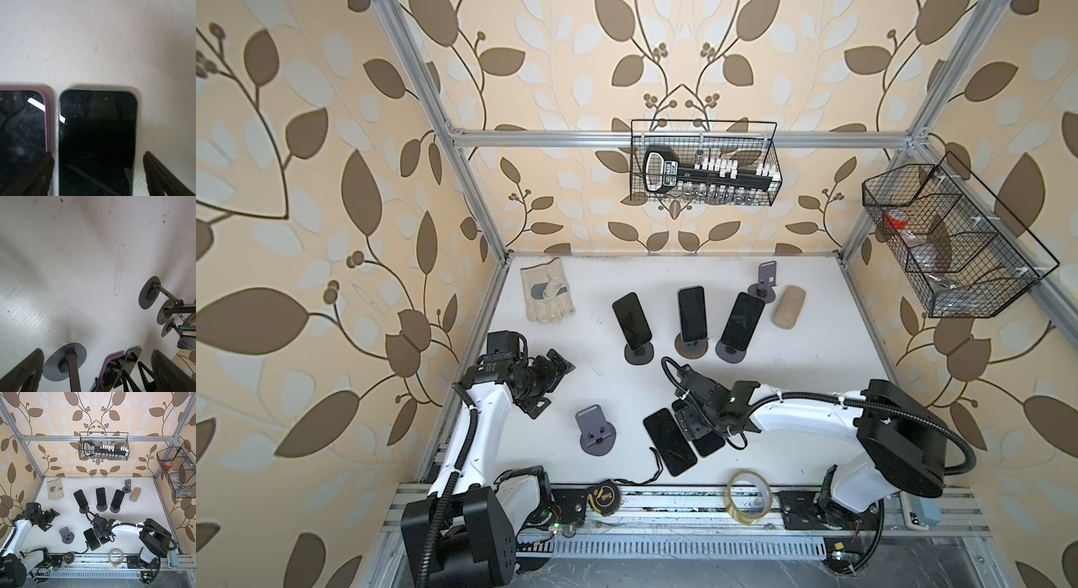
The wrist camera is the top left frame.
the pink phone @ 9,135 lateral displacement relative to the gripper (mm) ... 84 to the left
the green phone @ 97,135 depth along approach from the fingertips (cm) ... 1.5
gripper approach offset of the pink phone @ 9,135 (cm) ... 1.4
